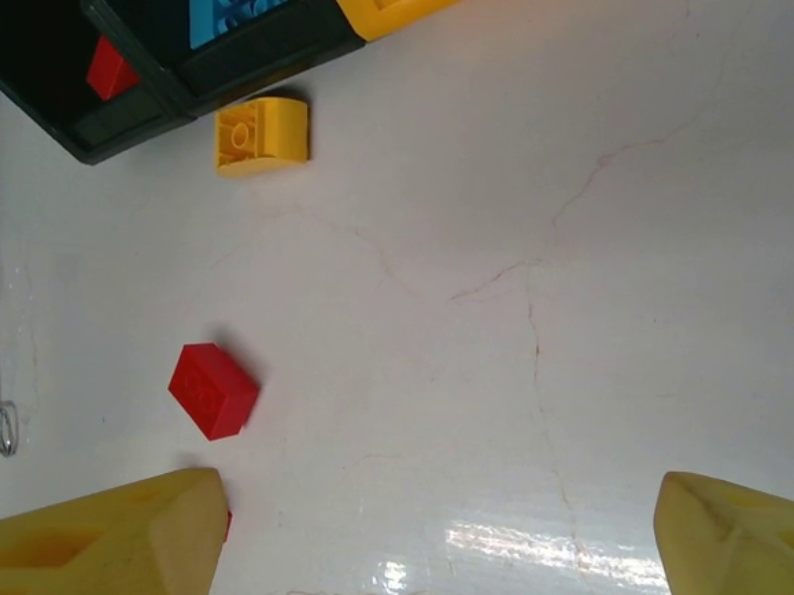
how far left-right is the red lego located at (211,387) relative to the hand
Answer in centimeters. left 12.4
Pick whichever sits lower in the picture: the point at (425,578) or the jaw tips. the point at (425,578)
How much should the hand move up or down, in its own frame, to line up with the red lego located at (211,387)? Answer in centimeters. down 10.0
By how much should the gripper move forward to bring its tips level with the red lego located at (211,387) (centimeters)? 17.1
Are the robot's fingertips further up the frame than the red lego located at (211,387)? no
